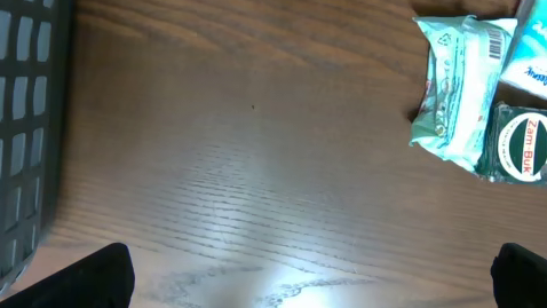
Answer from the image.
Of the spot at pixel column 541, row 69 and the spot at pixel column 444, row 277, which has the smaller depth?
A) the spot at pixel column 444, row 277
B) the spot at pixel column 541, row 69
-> B)
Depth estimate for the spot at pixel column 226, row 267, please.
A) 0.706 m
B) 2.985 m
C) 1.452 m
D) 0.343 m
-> D)
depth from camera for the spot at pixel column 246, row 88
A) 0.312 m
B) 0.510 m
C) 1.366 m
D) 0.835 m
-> A)
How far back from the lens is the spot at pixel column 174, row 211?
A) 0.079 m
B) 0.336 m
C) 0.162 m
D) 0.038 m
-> B)
